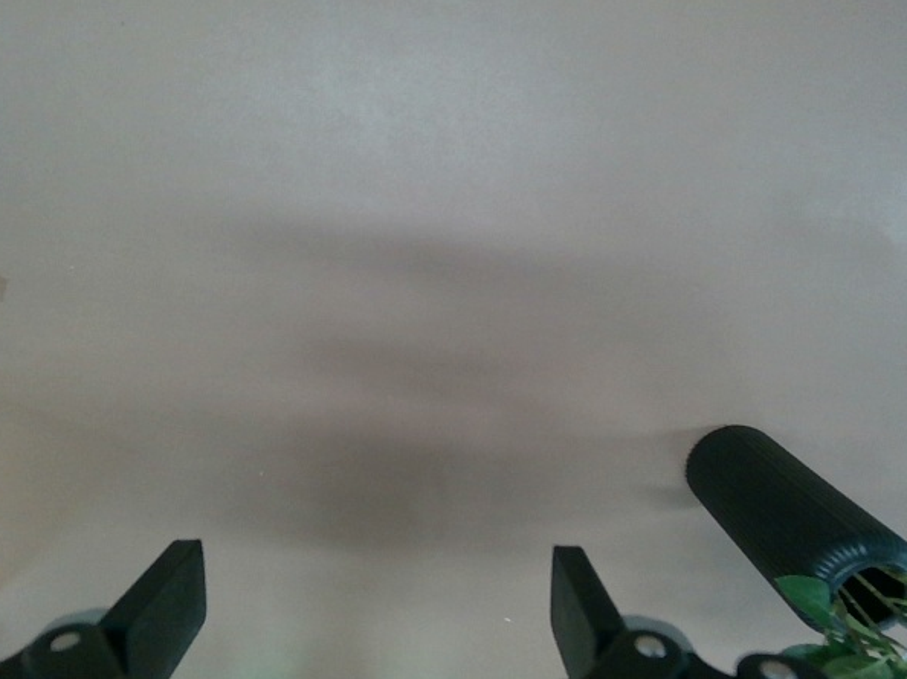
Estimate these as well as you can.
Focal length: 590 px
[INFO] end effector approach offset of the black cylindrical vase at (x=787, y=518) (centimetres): 28.7
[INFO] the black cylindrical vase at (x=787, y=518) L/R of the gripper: right
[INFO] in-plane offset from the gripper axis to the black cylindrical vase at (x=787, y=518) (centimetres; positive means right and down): (30.3, 11.5)
